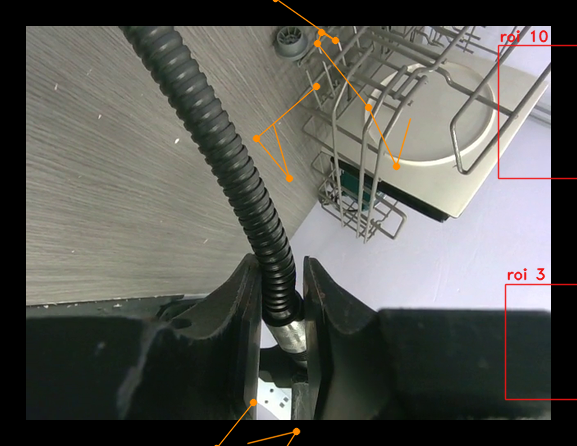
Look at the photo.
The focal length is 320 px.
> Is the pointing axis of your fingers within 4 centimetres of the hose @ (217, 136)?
No.
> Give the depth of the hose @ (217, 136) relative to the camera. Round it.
Approximately 10 centimetres.
